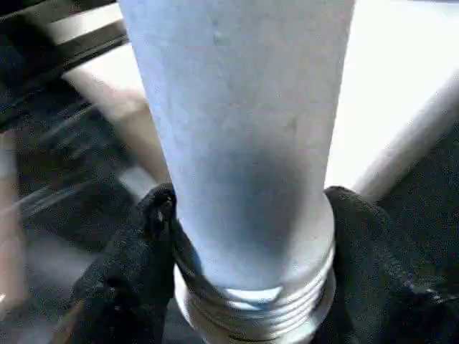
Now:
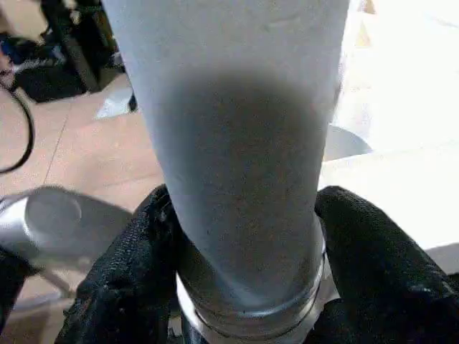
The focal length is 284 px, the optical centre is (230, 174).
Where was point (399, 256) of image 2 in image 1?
on the gripper
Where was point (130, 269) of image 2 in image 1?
on the gripper
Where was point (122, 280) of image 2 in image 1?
on the gripper
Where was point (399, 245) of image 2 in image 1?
on the gripper
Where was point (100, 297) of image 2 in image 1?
on the gripper
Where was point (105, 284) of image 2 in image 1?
on the gripper
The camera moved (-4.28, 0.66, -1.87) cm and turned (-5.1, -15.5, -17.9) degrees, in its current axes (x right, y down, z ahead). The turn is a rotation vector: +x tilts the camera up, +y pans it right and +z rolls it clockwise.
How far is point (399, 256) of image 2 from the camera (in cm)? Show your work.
Same point in image 1: it moves with the camera, so can't triangulate
Depth by eye ~ 6.5 cm
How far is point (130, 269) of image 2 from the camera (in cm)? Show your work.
Same point in image 1: it moves with the camera, so can't triangulate
Depth by eye ~ 6.7 cm
